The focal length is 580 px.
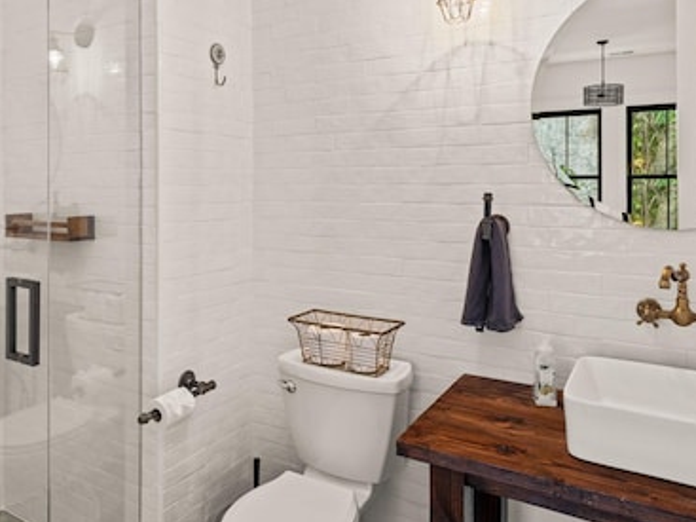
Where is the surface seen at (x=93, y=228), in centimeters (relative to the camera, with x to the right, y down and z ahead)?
(-79, -10, 175)

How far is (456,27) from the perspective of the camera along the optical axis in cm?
190

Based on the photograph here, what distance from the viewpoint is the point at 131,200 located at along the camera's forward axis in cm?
184

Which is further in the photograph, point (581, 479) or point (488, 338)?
point (488, 338)

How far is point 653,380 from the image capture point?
5.49 ft

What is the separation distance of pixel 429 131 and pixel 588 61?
53 cm

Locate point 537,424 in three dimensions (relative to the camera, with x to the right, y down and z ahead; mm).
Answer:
(500, 428, 1634)

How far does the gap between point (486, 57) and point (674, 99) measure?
1.81ft

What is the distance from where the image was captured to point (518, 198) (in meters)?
1.88

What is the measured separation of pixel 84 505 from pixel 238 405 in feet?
2.12

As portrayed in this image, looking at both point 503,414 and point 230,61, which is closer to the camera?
point 503,414

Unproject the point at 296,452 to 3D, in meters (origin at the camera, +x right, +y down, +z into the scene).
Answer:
(-0.19, 0.69, 2.18)

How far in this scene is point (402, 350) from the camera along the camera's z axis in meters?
2.11

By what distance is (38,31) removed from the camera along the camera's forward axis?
5.03ft

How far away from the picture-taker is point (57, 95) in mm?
1602

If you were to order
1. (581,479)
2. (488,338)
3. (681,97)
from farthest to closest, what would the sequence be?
(488,338)
(681,97)
(581,479)

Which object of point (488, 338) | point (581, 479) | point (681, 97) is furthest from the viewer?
point (488, 338)

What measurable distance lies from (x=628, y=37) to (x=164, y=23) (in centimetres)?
143

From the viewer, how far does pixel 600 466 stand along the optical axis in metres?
1.42

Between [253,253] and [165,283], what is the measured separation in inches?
19.8

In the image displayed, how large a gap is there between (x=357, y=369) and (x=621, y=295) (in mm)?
831

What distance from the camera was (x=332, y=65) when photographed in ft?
6.92

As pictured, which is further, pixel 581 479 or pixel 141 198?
pixel 141 198
